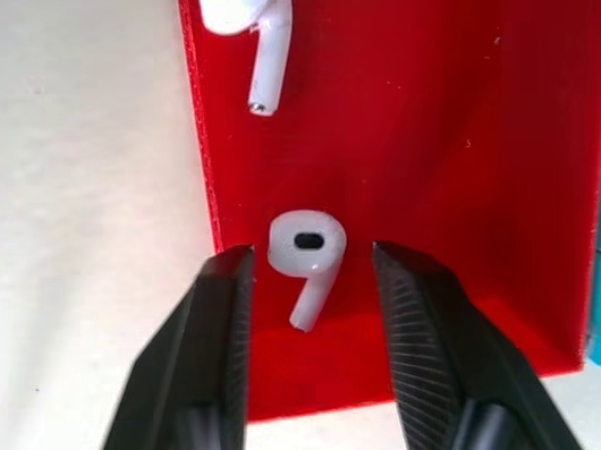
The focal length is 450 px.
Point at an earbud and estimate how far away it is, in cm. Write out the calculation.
Pixel: (306, 246)
Edges: (269, 259), (335, 277)
Span in pixels = sqrt((335 - 269)**2 + (277 - 259)**2) = 68 px
Real span ~ 1.8 cm
Depth = focal length * real span / span in pixels = 450 * 1.8 / 68 = 11.9 cm
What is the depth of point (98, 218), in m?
0.128
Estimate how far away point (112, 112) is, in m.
0.120
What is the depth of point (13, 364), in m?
0.139
